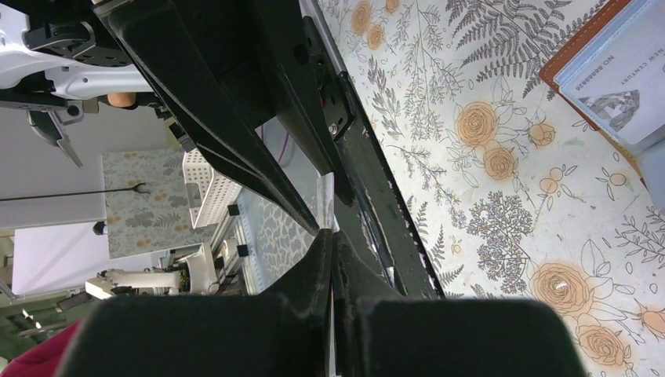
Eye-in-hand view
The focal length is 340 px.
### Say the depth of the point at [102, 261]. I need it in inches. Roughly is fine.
102 in

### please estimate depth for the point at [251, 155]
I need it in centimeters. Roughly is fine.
15 cm

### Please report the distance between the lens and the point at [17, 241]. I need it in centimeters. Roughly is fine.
218 cm

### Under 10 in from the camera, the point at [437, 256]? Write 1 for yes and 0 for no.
0

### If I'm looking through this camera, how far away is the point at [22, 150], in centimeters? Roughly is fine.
170 cm

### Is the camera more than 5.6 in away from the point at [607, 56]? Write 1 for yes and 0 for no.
1

